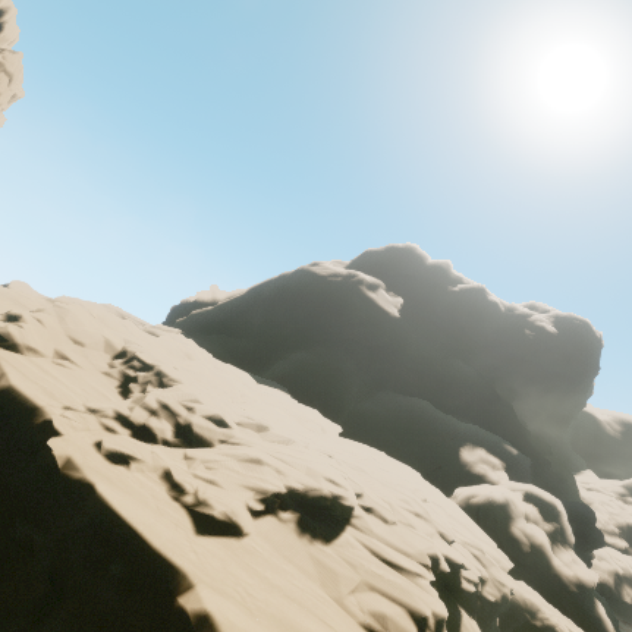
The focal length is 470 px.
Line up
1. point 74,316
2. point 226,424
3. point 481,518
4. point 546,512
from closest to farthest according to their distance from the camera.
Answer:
point 226,424, point 74,316, point 481,518, point 546,512

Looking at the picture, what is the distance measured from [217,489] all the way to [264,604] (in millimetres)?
3715

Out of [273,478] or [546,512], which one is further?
[546,512]

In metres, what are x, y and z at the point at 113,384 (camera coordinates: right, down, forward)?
(-7.57, 2.58, 17.02)

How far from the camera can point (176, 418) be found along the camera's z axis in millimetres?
15637

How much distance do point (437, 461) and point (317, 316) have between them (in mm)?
18855

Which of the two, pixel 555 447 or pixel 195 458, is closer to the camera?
pixel 195 458

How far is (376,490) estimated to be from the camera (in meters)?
17.4

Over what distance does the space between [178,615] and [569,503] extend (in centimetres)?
4378

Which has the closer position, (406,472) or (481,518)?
(406,472)

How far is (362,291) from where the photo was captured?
52200 mm

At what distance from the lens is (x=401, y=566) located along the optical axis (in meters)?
13.8

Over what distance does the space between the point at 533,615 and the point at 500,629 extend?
154 centimetres

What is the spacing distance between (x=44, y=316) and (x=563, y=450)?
53265 mm

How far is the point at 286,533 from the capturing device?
12.9m

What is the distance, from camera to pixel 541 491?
32.2 meters

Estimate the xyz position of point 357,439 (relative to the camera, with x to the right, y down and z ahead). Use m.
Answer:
(3.36, 10.45, 39.89)

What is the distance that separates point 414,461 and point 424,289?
29.4 metres

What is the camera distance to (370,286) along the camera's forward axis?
54023 millimetres

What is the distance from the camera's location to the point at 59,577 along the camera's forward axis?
956 cm

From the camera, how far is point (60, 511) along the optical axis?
34.8ft

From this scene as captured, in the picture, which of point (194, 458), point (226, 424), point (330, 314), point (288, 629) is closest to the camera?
point (288, 629)

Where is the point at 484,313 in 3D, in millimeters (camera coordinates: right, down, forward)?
(21305, -323, 61360)
